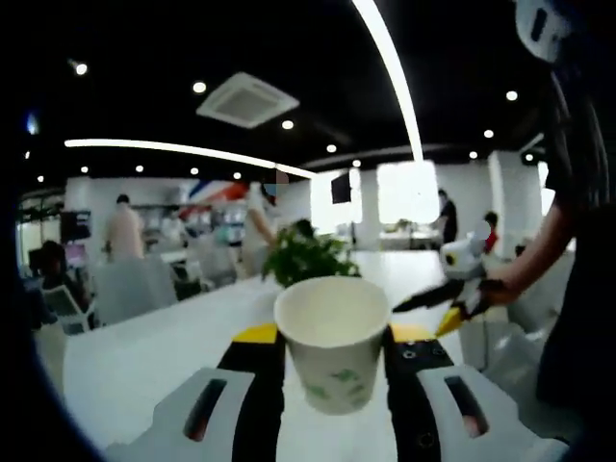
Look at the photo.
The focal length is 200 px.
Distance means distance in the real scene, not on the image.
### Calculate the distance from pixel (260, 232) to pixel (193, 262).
136.9 centimetres.

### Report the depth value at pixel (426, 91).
218.5 centimetres.

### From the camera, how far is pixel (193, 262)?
213.9 centimetres.

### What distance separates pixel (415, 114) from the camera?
290.9 centimetres.

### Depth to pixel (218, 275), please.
229.9 centimetres.

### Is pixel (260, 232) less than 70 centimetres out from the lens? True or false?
False.

